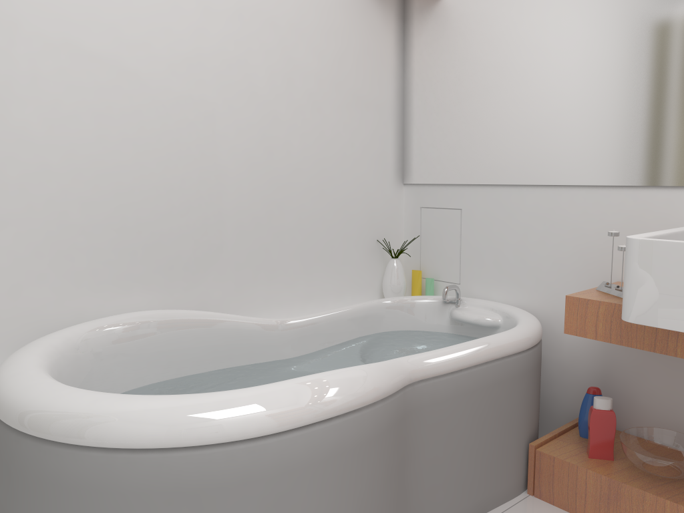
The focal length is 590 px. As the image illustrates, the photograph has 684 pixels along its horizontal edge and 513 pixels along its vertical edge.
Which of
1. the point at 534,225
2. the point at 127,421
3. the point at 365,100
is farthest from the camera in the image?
the point at 365,100

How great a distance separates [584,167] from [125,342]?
5.50ft

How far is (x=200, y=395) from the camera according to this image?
1.18 m

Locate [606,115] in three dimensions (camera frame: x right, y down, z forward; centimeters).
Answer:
(92, -49, 205)

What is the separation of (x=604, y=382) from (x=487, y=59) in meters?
1.33

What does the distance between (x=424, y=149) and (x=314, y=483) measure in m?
1.79

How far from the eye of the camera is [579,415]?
2.07 metres

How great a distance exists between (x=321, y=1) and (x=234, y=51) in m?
0.48

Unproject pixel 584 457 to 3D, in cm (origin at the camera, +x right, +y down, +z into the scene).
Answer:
(79, 65, 193)

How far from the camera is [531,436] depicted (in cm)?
204

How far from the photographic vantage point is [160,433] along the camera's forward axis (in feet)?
3.64

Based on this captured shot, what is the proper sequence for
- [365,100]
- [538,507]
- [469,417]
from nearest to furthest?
1. [469,417]
2. [538,507]
3. [365,100]

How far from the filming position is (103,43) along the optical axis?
1.87 meters

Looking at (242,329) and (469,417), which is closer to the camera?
(469,417)

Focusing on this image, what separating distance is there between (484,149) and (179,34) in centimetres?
126

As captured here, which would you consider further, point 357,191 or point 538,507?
point 357,191

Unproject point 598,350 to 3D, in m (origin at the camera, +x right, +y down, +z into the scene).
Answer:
(0.94, 0.34, 2.16)

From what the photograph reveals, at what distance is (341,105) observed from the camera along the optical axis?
8.26ft

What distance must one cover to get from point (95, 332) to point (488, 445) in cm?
126

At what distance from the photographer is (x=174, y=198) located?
207cm

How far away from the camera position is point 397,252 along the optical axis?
2705 millimetres

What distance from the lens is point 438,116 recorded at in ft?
8.56

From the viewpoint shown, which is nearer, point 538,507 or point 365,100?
point 538,507
